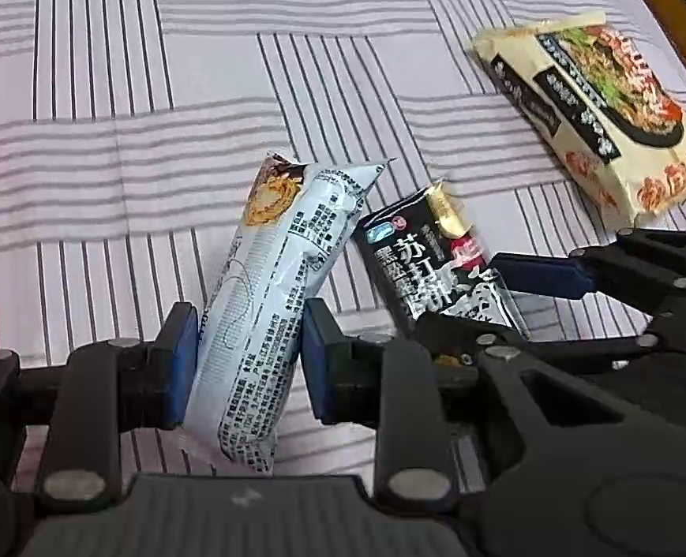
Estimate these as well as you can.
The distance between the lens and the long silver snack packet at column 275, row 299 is 5.7 inches.
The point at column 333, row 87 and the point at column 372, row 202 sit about 3.2 inches from each other.
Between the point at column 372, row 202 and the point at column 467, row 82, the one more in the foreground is the point at column 372, row 202.
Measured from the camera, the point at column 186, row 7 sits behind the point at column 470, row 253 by 2.0 inches.
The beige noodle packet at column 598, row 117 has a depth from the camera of 13.8 inches.
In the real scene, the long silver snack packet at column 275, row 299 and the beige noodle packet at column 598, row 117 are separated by 11.6 inches, point to point.
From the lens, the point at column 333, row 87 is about 13.4 inches away.
